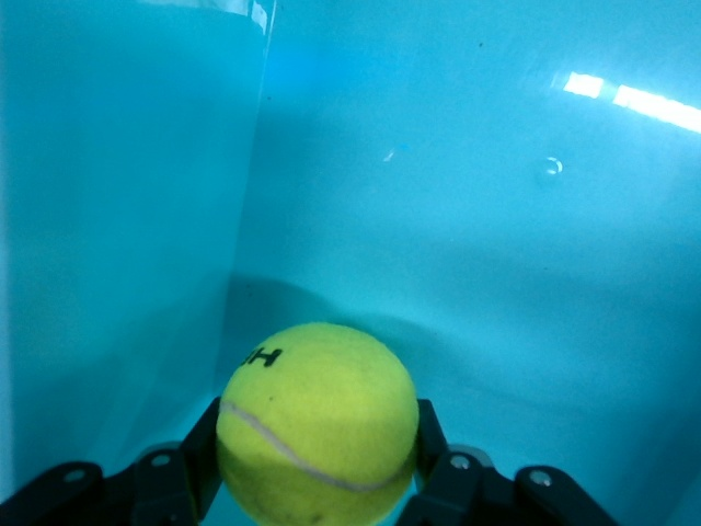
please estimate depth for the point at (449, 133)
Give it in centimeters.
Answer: Around 15.5 cm.
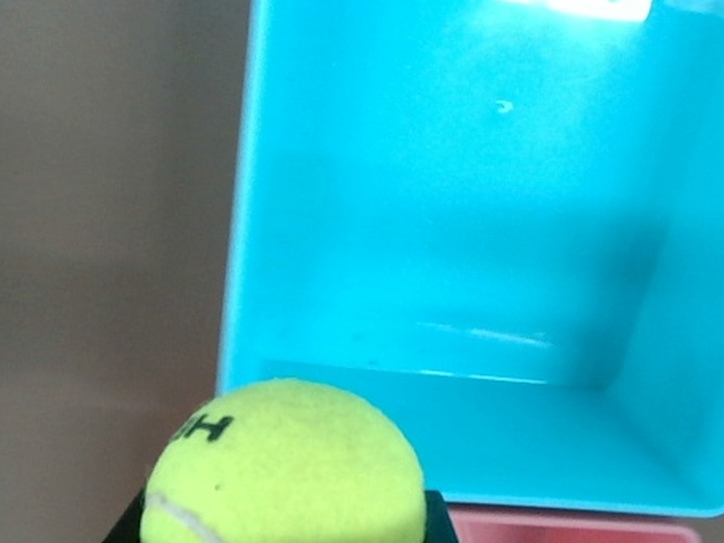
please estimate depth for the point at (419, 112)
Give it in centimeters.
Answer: Around 31.2 cm.
